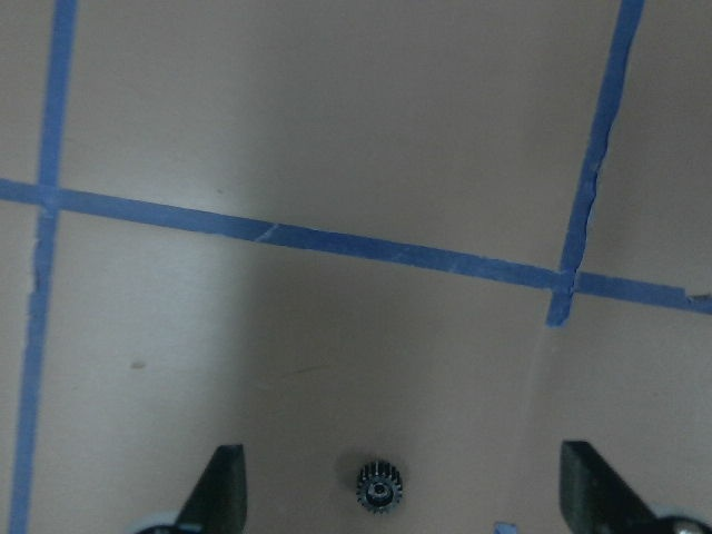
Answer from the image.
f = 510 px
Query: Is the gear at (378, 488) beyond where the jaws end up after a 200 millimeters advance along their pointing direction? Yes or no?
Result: no
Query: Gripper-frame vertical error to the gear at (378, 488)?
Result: down: 55 millimeters
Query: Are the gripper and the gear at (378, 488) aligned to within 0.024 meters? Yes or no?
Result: no
